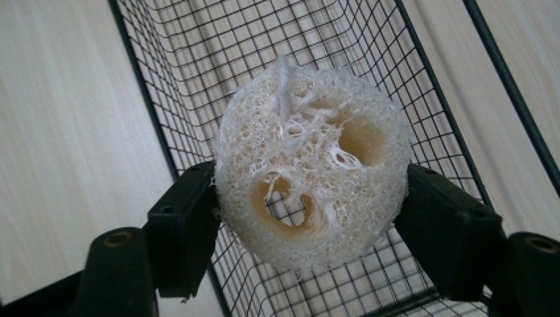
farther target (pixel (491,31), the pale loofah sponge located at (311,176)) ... pixel (491,31)
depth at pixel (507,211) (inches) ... 8.7
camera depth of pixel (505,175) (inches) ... 8.8
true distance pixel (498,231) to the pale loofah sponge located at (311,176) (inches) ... 1.7
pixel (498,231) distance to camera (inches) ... 2.5
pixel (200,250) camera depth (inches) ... 3.0
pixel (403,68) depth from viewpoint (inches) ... 9.1
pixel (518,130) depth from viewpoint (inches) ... 8.8
